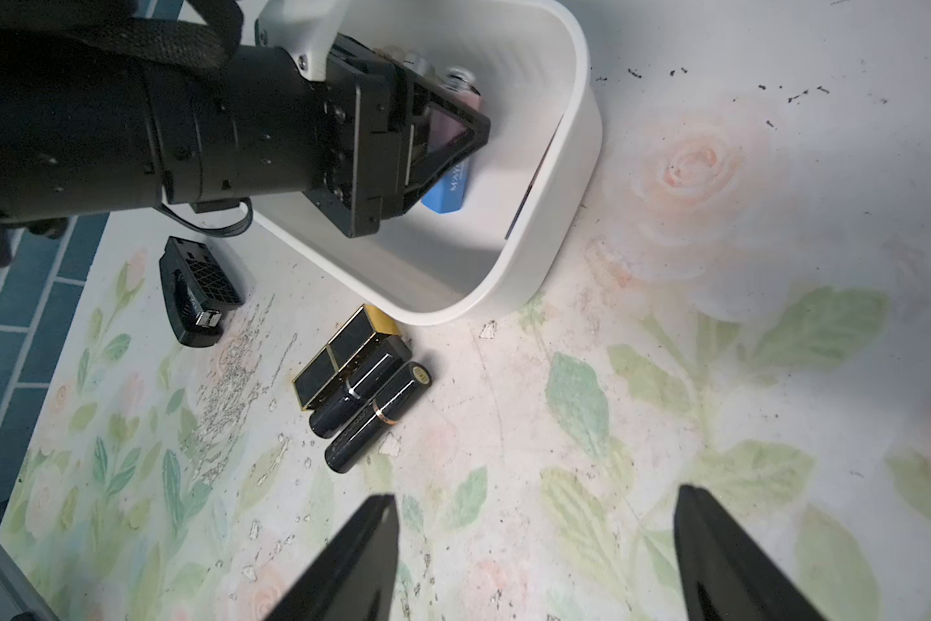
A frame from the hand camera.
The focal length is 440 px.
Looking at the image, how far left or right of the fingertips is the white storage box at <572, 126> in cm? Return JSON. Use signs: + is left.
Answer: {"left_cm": -2.0}
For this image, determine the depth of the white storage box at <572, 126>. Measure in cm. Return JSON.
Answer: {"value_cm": 19.8}
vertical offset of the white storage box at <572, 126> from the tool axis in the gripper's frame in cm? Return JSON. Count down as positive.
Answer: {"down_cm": -4.9}
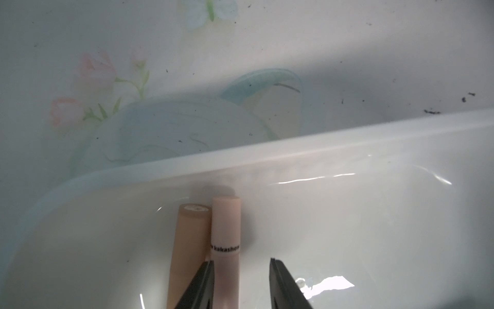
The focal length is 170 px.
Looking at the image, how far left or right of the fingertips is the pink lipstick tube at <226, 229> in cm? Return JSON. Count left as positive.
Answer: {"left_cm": 0.9}
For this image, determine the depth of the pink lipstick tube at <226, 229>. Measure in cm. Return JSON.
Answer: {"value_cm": 10.4}
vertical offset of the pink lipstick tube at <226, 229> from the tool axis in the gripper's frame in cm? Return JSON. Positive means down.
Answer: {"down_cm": -0.8}
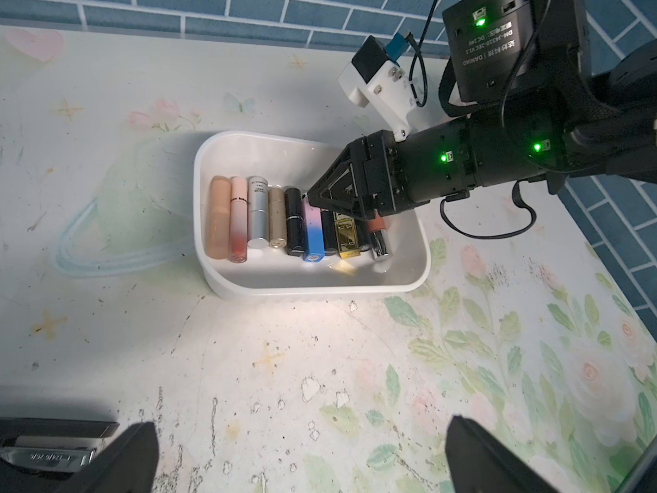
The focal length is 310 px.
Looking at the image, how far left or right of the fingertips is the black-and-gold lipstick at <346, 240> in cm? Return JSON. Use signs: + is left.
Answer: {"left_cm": -5.0}
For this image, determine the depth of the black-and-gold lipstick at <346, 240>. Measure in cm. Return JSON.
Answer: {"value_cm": 34.3}
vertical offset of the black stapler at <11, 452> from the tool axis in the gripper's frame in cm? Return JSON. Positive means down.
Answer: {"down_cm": 11.2}
